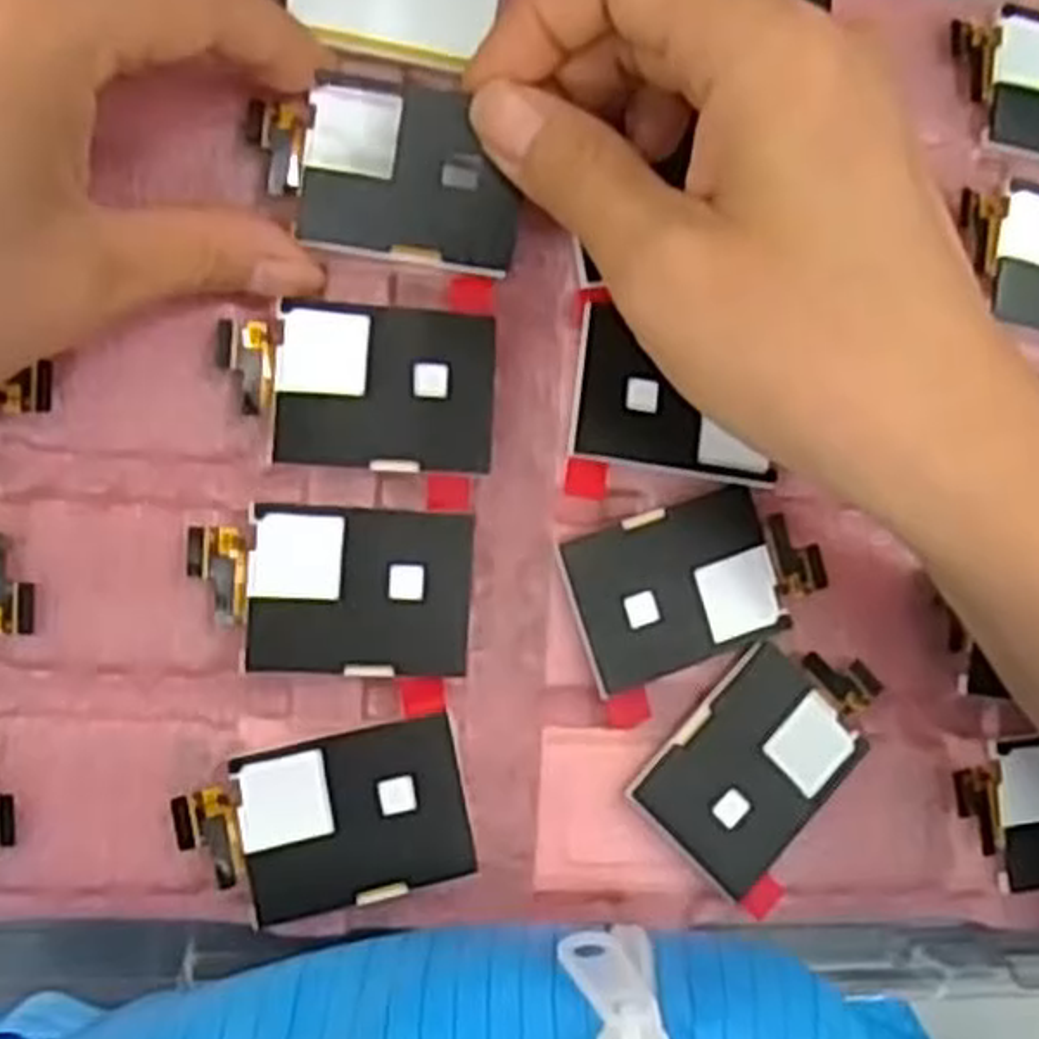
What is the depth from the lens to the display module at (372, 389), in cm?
25.4
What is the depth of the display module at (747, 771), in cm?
26.6
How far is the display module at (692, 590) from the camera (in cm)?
26.4
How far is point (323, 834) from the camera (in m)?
0.244
